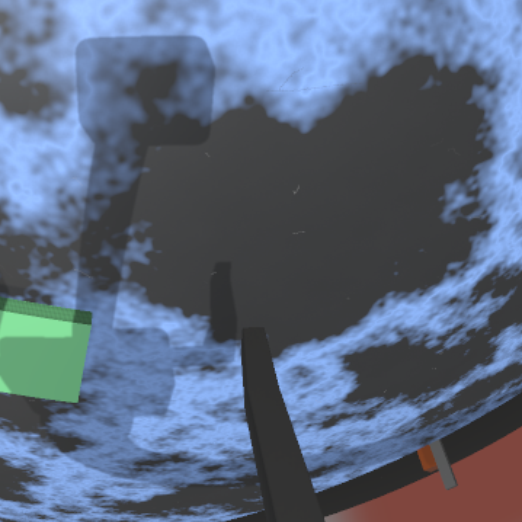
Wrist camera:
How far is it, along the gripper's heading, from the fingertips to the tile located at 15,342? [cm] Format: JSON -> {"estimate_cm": 3.4}
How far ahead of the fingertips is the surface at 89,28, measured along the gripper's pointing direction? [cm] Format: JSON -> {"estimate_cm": 4.6}
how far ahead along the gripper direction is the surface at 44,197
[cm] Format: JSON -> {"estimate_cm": 4.4}
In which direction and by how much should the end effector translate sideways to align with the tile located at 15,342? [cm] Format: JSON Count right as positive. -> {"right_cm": -5.2}
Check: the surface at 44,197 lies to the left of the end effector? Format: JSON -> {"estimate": true}
